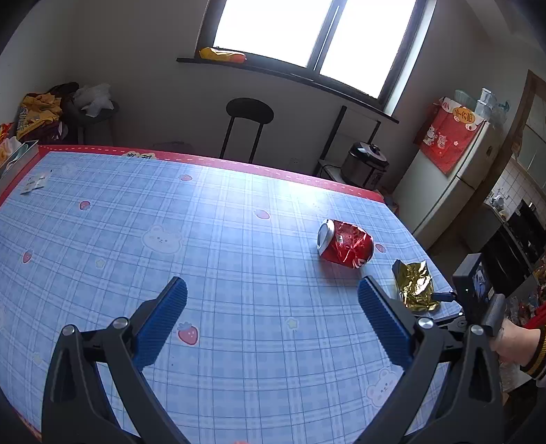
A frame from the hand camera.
> The surface at 386,90 is how far from the surface at 356,109?
a) 282cm
b) 80cm
c) 43cm
d) 151cm
c
> Measure the straight-line distance from the surface at 107,208 to the surface at 259,245.
a) 51cm
b) 28cm
c) 9cm
d) 16cm
b
> From the camera's point of view, is the surface at 245,297 more than 60cm away?
a) Yes
b) No
b
> For the log: distance between the surface at 416,211 and the surface at 245,297?
a) 169cm
b) 429cm
c) 269cm
d) 682cm
a
